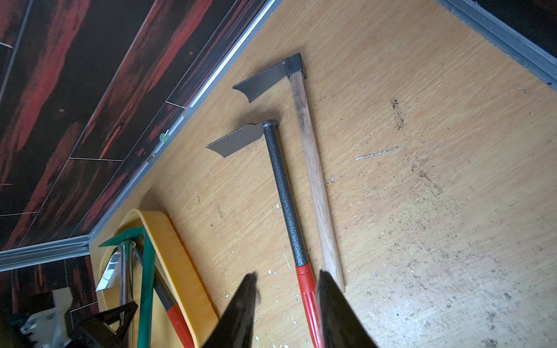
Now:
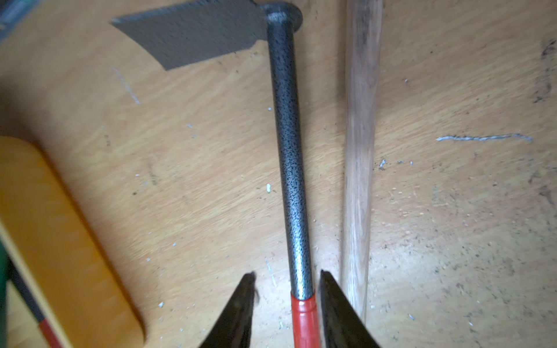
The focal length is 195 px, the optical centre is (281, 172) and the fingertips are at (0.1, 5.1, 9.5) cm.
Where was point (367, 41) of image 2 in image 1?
[304, 125]
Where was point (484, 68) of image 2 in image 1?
[368, 119]
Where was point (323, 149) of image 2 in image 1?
[301, 178]
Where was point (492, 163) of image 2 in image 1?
[388, 165]
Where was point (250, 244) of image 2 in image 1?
[272, 243]
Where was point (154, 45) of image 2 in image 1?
[219, 149]
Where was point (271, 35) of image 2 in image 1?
[265, 132]
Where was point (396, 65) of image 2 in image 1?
[327, 129]
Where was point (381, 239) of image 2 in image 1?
[342, 223]
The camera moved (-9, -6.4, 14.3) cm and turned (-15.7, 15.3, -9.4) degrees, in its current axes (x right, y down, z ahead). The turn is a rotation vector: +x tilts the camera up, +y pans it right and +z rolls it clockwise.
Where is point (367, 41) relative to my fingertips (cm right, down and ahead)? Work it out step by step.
Match in image 1: (304, 125)
Lens distortion: small
With the camera's turn undone = (304, 125) rotated by (15.7, -15.3, 9.4) degrees = (264, 63)
Disparity in x = 264 − 367 = -103 px
Pixels from centre = 264 − 281 = -17 px
Depth = (focal length × move right − pixels from centre × move ahead) ÷ disparity = (195 × (-9) − (-17) × 14.3) ÷ (-103) = (-1755 − (-243.1)) ÷ (-103) = -1511.9 ÷ (-103) = 14.7 cm
Right of the camera ≈ 6.5 cm
Down from the camera ≈ -9.2 cm
From the fingertips = (right, down, depth) − fingertips = (6.5, -9.2, 14.7) − (0.1, 5.1, 9.5) = (6.4, -14.3, 5.2) cm
Between the fingers? no
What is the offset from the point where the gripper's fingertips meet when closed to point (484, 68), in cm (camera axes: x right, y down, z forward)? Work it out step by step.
Match in image 1: (368, 119)
Lens distortion: small
With the camera's turn undone = (368, 119) rotated by (15.7, -15.3, 9.4) degrees = (329, 75)
Disparity in x = 329 − 484 = -155 px
Pixels from centre = 329 − 281 = 48 px
Depth = (focal length × move right − pixels from centre × move ahead) ÷ disparity = (195 × (-9) − 48 × 14.3) ÷ (-155) = (-1755 − 686.4) ÷ (-155) = -2441.4 ÷ (-155) = 15.8 cm
Right of the camera ≈ 16.5 cm
Down from the camera ≈ -7.9 cm
From the fingertips = (right, down, depth) − fingertips = (16.5, -7.9, 15.8) − (0.1, 5.1, 9.5) = (16.4, -13.0, 6.3) cm
Between the fingers? no
